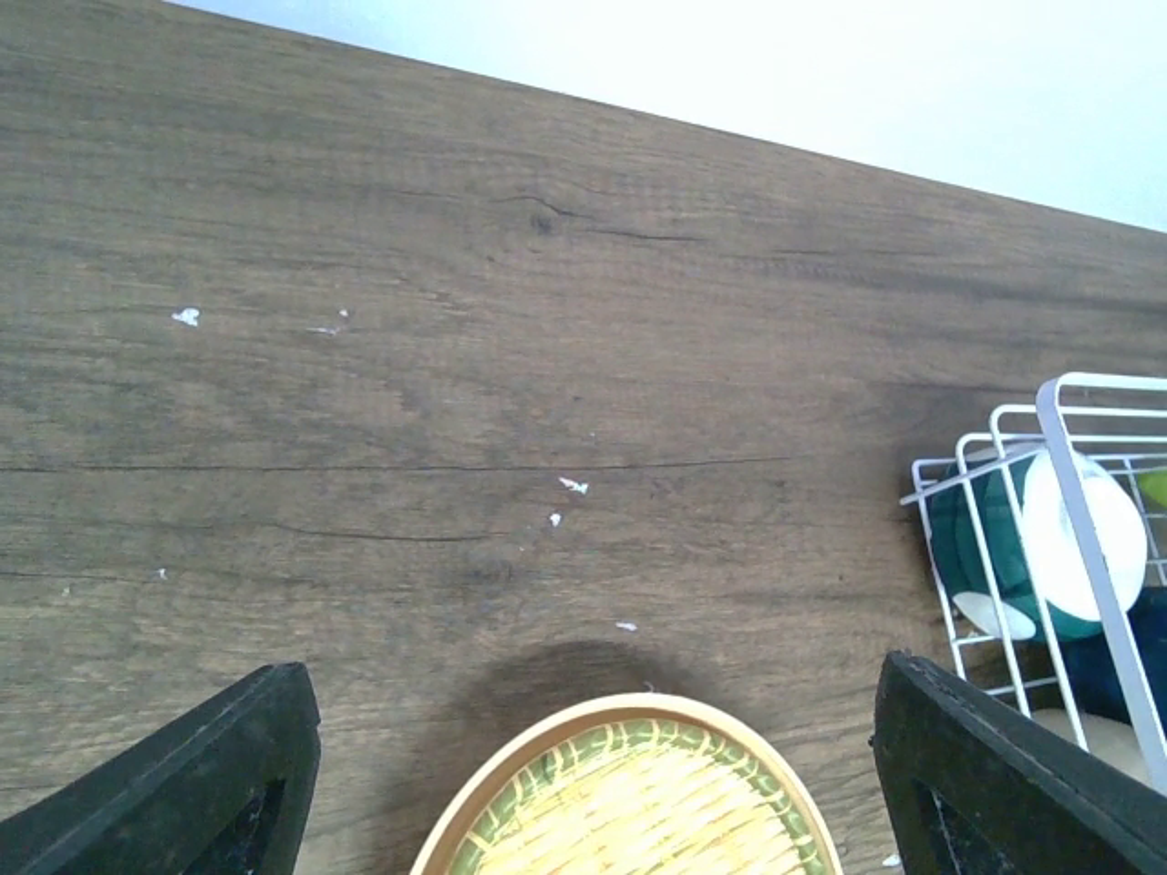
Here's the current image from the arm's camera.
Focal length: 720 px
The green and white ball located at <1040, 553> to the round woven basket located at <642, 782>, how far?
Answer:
23.1 centimeters.
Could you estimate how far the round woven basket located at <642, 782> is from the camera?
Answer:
29.5 centimeters.
